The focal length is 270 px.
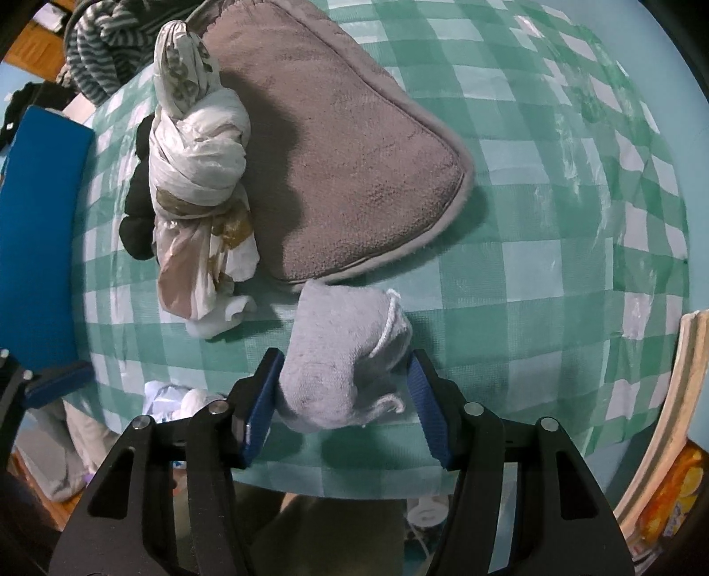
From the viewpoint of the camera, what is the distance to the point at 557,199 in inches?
4.32

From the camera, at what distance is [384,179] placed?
0.106 metres

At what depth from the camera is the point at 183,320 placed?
0.153 metres

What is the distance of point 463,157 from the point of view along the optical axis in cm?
9.7

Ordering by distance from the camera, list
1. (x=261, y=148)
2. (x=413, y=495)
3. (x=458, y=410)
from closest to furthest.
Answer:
(x=458, y=410) → (x=261, y=148) → (x=413, y=495)

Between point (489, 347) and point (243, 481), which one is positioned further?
point (243, 481)

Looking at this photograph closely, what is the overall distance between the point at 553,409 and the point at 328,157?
179 mm

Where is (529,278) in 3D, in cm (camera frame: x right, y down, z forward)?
(9.5, -0.4, 11.6)

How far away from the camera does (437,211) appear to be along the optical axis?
10.9 cm

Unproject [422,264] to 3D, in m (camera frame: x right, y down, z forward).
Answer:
(0.038, -0.011, 0.127)

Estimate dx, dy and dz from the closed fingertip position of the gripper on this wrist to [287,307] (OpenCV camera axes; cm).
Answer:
(-3.0, -2.6, 1.0)

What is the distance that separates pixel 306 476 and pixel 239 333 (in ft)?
0.321

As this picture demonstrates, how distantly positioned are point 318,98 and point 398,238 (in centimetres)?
7.3

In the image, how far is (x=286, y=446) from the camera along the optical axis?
141 millimetres

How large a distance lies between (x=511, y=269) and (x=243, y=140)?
0.135m

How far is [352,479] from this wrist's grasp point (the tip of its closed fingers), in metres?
0.078

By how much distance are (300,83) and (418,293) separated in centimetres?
11.4

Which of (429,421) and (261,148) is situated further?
(261,148)

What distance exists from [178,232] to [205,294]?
0.103 ft

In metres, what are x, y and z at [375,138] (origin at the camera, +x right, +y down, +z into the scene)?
(0.014, -0.063, 0.104)

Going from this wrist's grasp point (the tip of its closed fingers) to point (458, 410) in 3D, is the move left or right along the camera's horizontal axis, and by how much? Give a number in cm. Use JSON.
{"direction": "right", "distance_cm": 3.6}

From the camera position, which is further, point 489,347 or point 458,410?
point 489,347

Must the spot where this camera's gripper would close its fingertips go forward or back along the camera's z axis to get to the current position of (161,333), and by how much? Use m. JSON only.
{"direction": "forward", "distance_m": 0.028}

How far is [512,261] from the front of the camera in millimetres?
118

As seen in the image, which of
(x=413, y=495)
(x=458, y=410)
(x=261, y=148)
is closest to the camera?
(x=458, y=410)

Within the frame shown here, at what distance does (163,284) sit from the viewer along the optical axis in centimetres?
11.2

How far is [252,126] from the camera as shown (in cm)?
10.2
